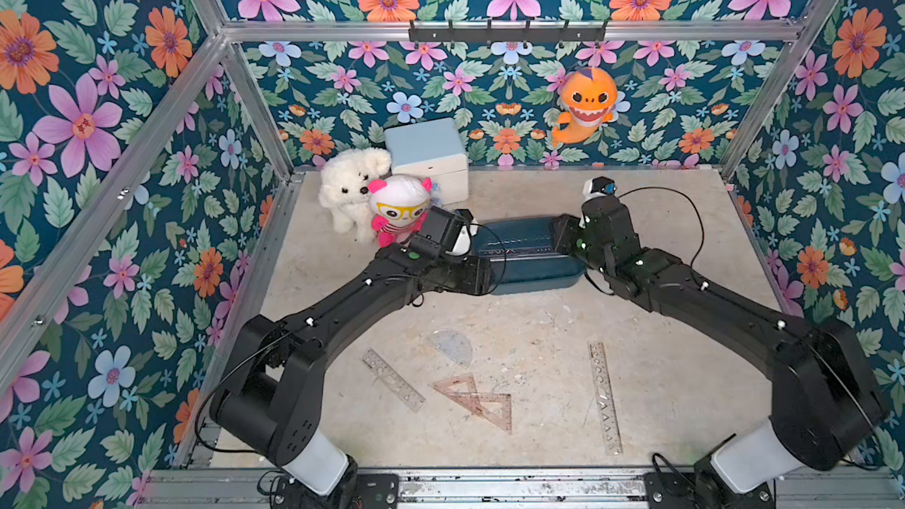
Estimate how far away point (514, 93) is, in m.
1.098
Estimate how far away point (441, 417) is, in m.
0.840
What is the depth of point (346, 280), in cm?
101.9
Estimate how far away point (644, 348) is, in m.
0.924
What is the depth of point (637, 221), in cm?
111.9
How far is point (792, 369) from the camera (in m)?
0.440
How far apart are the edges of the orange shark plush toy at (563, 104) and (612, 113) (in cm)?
10.8
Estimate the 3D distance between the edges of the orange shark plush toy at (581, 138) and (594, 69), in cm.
16.5
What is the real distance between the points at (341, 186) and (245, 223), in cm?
31.6
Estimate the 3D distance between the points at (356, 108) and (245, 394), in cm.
78.6
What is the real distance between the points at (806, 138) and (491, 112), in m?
0.687
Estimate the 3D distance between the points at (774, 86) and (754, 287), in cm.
45.5
